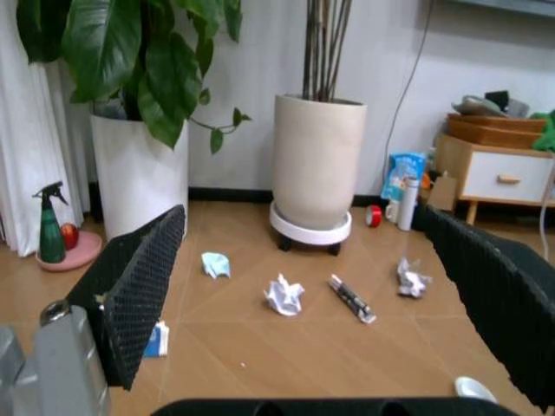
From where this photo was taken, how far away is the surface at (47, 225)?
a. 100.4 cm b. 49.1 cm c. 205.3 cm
a. 100.4 cm
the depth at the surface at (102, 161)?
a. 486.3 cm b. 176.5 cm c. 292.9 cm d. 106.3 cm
d. 106.3 cm
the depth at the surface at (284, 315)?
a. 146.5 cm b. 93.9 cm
b. 93.9 cm
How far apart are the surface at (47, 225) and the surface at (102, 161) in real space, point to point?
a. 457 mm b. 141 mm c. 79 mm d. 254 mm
d. 254 mm
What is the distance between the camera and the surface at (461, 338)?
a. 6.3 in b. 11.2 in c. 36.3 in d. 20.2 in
c. 36.3 in
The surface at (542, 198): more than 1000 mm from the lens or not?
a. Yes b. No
a. Yes
